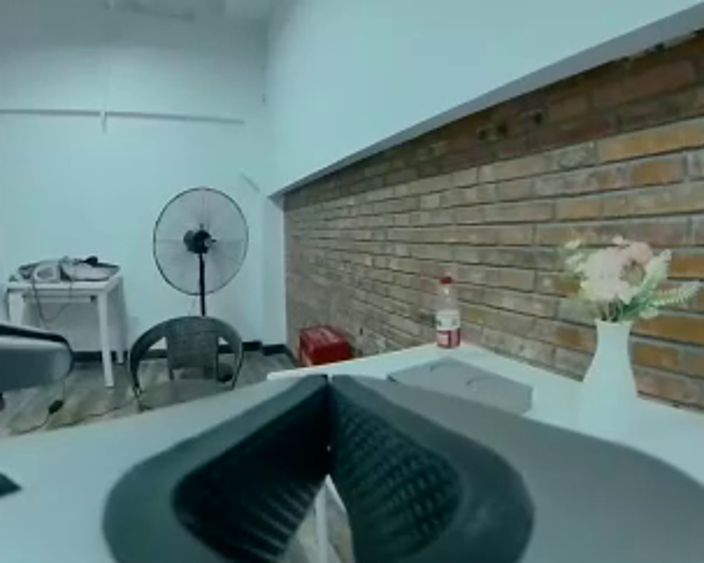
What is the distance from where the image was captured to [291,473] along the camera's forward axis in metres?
0.10

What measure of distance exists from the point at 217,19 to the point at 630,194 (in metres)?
3.34

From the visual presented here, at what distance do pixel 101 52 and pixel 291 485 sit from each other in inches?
135.71

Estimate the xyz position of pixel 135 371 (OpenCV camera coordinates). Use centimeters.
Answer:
(-95.8, 44.0, 145.8)

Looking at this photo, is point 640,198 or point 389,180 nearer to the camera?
point 640,198

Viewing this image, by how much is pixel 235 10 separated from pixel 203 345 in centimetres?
274.7

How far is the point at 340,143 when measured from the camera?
4.739ft

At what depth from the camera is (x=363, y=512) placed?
0.10 meters

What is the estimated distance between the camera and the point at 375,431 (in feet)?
0.32

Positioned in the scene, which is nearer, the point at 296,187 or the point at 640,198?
the point at 640,198

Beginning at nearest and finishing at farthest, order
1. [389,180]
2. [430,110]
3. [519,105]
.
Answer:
[519,105] → [430,110] → [389,180]

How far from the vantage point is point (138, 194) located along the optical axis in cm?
246.2

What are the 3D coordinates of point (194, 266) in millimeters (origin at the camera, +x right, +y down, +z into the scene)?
(-1100, -75, 2337)

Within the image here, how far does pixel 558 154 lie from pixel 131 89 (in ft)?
10.01

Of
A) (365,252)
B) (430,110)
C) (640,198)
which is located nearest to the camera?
(640,198)

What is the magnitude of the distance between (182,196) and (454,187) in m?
1.78

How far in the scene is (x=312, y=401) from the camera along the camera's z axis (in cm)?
11.1

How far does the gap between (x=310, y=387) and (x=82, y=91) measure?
3.31 meters

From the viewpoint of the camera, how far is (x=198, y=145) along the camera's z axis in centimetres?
258.2

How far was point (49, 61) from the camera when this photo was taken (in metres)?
1.94

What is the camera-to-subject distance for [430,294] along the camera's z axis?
120.5 cm

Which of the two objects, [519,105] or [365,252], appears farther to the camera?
[365,252]

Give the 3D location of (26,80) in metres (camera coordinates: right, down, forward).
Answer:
(-2.699, -1.483, 1.896)
